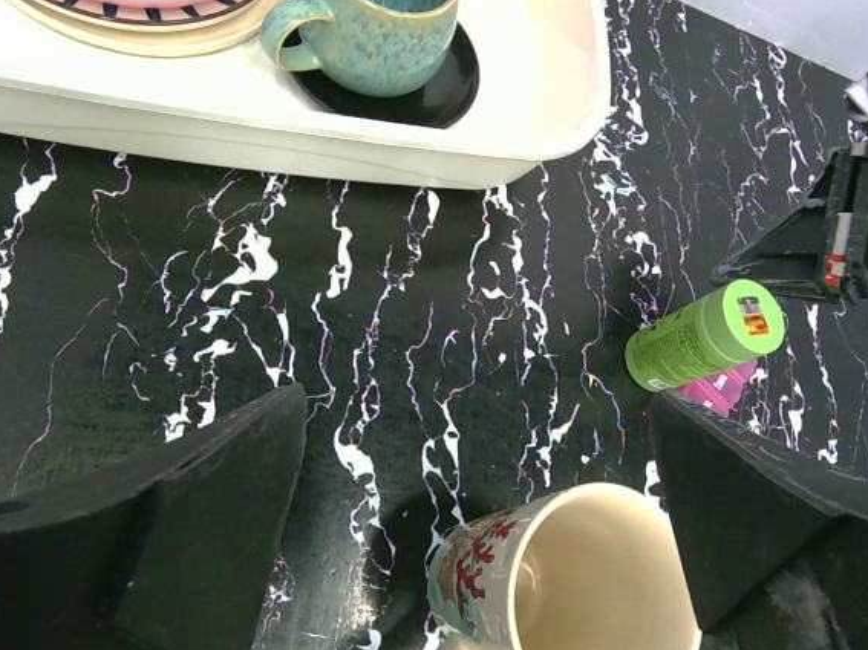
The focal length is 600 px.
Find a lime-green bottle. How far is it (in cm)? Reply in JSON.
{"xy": [724, 329], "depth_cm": 36.1}
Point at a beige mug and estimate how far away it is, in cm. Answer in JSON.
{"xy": [562, 588], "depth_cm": 33.4}
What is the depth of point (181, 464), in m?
0.09
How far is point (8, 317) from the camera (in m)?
0.31
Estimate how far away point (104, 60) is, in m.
0.37
